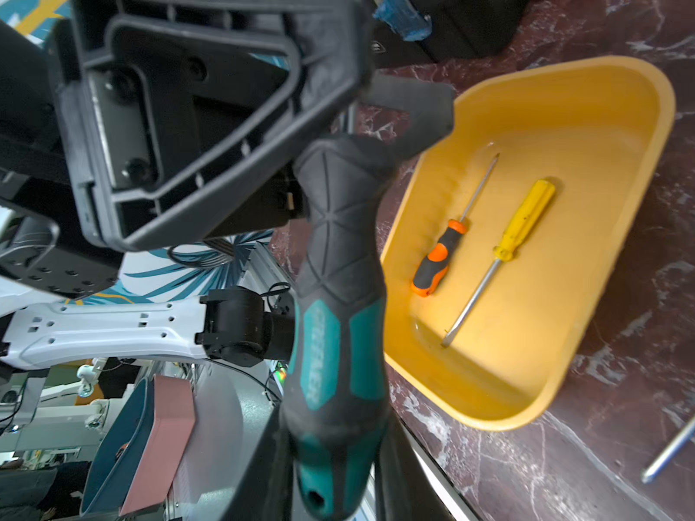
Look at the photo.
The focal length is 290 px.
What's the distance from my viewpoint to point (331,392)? 2.8 inches
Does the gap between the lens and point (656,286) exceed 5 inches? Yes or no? yes
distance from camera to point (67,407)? 38.6 inches
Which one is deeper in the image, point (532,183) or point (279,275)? point (279,275)
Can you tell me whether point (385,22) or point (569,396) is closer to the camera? point (569,396)
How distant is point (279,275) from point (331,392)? 20.0 inches
